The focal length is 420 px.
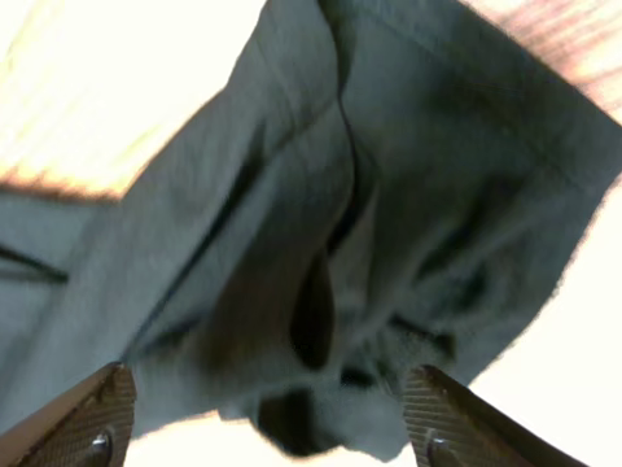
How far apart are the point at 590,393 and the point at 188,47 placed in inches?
8.13

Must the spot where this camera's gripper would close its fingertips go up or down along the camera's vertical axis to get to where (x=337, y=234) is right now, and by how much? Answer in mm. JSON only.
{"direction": "up", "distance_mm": 34}

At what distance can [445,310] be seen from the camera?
0.168m

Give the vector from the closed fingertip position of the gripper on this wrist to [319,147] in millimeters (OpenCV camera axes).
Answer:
(13, -66, 62)

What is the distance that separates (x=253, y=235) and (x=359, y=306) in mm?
50

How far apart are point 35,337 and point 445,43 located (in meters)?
0.242

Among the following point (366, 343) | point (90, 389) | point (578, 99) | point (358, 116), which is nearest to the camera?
point (90, 389)

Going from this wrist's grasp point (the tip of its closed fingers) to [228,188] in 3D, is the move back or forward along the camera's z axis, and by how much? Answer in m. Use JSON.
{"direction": "forward", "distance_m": 0.068}

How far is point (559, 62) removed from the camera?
5.34 inches

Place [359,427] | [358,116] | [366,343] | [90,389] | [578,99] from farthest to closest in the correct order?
[359,427] > [366,343] > [358,116] > [578,99] > [90,389]

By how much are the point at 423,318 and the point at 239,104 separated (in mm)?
109

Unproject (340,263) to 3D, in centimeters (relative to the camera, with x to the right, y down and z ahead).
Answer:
(1.1, 1.1, 16.0)

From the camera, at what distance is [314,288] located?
162mm

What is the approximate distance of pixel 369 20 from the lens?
0.460 ft

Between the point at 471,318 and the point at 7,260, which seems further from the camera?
the point at 7,260

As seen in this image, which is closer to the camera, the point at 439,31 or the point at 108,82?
the point at 439,31

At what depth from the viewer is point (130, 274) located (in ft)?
0.602

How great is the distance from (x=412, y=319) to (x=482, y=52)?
0.098 meters

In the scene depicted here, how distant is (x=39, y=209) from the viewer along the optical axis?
0.646ft

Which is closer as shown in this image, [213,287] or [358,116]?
[358,116]

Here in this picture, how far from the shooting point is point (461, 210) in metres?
0.153

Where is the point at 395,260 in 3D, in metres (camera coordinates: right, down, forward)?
(0.031, 0.010, 0.160)

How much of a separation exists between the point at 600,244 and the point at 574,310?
0.089 feet

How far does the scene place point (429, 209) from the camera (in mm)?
155

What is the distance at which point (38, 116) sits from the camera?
0.177 meters

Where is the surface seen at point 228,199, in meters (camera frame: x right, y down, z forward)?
(-0.033, -0.014, 0.165)

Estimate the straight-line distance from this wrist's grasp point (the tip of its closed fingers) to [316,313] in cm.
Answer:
7.0
